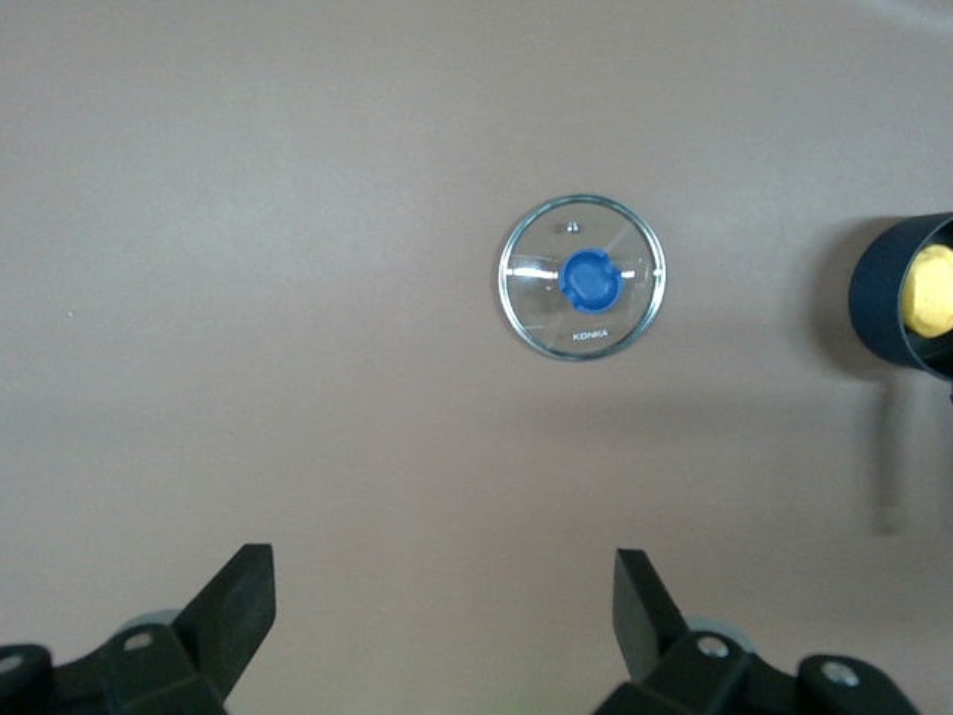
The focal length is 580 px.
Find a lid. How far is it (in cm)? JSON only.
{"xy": [581, 279], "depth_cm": 55.7}
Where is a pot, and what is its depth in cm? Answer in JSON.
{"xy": [903, 295], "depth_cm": 58.0}
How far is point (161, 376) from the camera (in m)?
0.618
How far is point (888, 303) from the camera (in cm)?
54.7
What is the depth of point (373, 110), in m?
0.578
